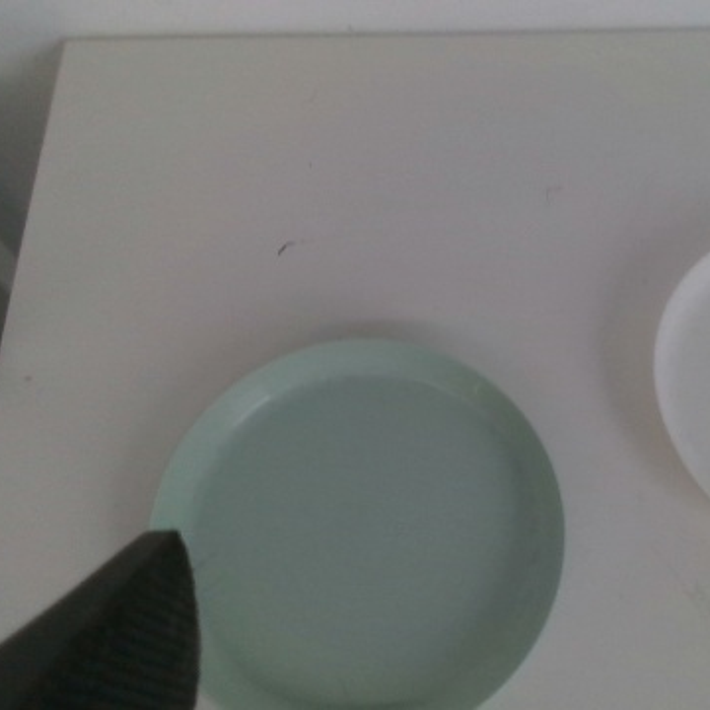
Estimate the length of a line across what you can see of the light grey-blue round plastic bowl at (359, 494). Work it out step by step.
Actual size: about 18.9 cm
Opposite edges: (152, 524), (563, 524)
Size in pixels = 563 - 152 = 411 px
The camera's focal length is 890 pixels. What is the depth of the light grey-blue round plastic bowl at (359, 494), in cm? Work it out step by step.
Depth = focal length * actual size / size in pixels = 890 * 18.9 / 411 = 40.9 cm
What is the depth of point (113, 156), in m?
0.515
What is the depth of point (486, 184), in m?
0.503
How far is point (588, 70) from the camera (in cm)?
54.1
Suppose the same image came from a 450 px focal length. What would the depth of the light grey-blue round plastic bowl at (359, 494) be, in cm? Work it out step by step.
Depth = focal length * actual size / size in pixels = 450 * 18.9 / 411 = 20.7 cm
